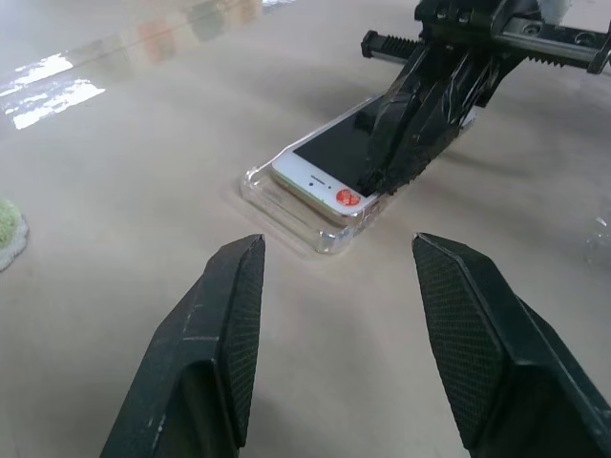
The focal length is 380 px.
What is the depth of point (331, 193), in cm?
17.0
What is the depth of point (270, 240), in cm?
16.8
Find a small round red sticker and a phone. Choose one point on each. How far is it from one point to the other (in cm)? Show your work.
Small round red sticker: at (347, 197), depth ≈ 16.8 cm
Phone: at (321, 167), depth ≈ 17.8 cm
Difference in the image plane ≈ 1.9 cm
Depth difference = 17.8 - 16.8 = 1.0 cm
Total distance = √(difference in the image plane² + depth difference²) = √(1.9² + 1.0²) = 2.1 cm
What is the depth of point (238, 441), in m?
0.070
